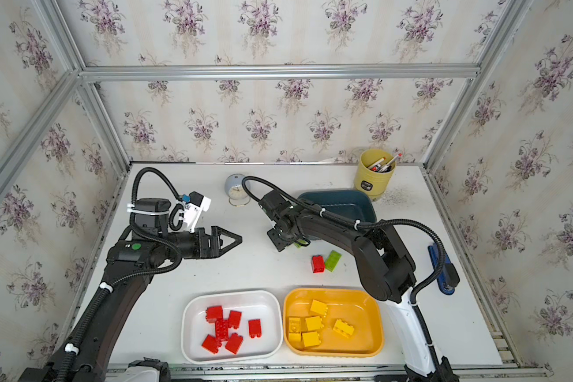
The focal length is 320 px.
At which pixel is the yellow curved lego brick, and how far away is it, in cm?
(294, 325), 85.1 cm
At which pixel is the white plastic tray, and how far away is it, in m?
(216, 327), 0.814 m
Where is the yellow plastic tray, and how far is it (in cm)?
(319, 323), 82.9 cm
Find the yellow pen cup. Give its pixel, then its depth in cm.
(376, 168), 108.2 cm
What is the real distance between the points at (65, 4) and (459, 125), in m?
1.275
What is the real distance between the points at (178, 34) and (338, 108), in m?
0.572
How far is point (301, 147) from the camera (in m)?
1.250
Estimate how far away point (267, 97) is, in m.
1.105
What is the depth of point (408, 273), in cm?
60.3
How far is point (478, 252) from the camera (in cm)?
103.2
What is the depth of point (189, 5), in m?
0.901
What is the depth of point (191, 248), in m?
0.675
